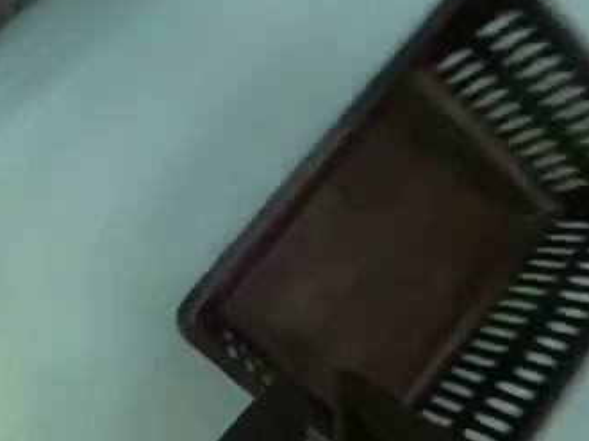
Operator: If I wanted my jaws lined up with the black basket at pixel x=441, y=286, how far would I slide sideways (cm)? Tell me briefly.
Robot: 5.4 cm to the right, approximately.
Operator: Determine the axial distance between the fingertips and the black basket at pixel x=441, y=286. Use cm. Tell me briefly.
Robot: I'd say 12.4 cm.
